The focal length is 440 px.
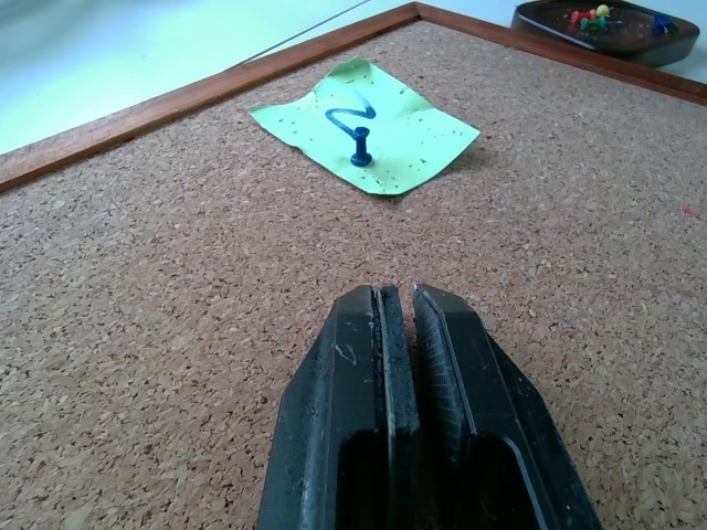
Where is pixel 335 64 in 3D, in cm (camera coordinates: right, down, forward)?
(-0.9, -10.0, 21.3)

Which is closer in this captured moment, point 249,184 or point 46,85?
point 249,184

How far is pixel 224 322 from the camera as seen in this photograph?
10.8 centimetres

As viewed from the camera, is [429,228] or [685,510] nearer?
[685,510]

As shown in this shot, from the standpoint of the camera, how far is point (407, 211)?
137 mm

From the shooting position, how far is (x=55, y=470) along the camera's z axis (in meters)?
0.085

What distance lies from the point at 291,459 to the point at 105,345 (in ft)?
0.218

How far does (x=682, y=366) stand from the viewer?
101mm

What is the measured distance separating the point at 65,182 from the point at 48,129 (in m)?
0.033

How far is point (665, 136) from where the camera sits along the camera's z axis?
6.72 inches

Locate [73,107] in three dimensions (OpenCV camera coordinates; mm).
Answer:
(-113, -64, 172)

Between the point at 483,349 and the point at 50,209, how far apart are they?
5.39 inches

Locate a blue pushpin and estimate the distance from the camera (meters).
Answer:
[362,146], 0.150 meters

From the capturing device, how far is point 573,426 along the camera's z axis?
0.300 feet

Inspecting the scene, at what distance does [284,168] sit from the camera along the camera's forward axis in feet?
0.497

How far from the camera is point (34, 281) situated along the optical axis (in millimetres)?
116

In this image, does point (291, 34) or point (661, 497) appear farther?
point (291, 34)

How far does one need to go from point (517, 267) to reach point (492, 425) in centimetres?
7.0
